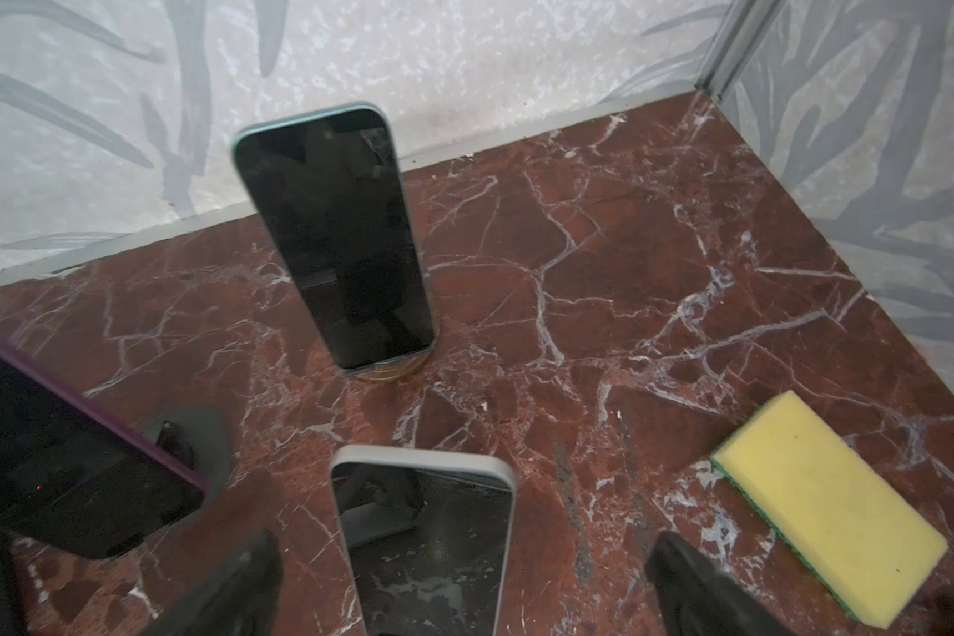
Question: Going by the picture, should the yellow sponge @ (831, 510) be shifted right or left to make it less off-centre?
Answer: left

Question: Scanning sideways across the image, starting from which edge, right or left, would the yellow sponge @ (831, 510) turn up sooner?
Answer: right

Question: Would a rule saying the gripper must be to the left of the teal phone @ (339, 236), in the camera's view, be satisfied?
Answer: no

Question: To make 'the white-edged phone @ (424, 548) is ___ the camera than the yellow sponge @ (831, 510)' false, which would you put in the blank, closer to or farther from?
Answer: farther from

